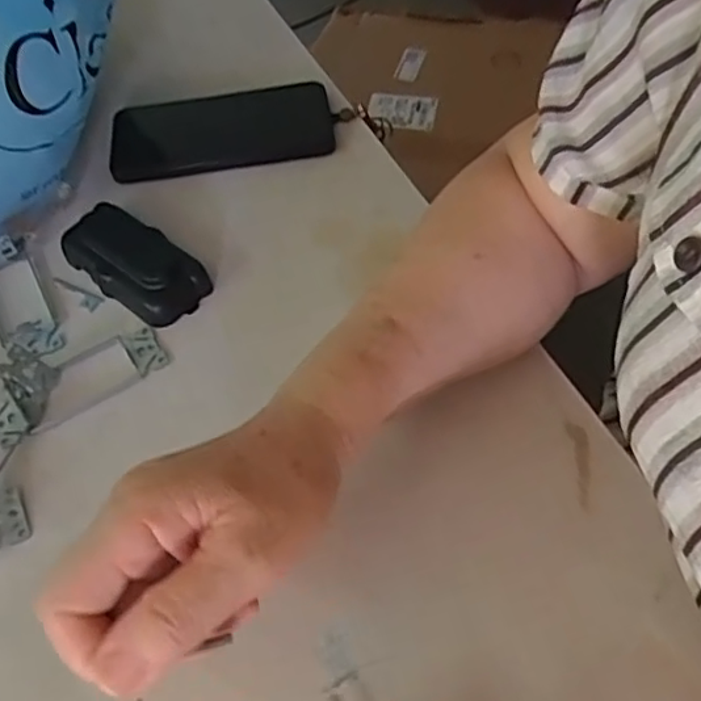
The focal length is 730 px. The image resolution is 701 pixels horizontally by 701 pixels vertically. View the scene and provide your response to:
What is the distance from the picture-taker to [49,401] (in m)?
0.433

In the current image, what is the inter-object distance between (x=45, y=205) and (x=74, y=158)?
0.045 m

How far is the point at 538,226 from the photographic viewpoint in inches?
15.57

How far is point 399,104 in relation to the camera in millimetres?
1128

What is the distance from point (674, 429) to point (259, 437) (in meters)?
0.158

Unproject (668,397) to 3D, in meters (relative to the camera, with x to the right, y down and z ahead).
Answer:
(0.117, 0.017, 0.271)

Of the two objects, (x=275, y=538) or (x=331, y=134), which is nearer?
(x=275, y=538)

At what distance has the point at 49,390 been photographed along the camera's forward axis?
436 mm

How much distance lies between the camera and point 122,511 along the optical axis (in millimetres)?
264

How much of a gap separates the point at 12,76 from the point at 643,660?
461 mm

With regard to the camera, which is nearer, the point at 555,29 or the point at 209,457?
the point at 209,457

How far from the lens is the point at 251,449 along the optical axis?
0.948ft

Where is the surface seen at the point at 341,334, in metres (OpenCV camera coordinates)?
(-0.004, -0.008, 0.348)

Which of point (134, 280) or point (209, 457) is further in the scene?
point (134, 280)

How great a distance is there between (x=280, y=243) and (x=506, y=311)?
0.177 metres

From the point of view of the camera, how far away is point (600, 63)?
0.325 m

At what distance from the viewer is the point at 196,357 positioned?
449mm

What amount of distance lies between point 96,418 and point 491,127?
879 mm

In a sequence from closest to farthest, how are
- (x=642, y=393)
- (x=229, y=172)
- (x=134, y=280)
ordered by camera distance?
(x=642, y=393) < (x=134, y=280) < (x=229, y=172)

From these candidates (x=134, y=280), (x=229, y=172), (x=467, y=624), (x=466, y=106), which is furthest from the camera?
(x=466, y=106)

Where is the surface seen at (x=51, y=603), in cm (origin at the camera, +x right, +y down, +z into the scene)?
(-10.5, 8.9, 25.6)

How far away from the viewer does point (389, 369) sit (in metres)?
0.341

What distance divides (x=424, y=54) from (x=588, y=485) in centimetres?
95.4
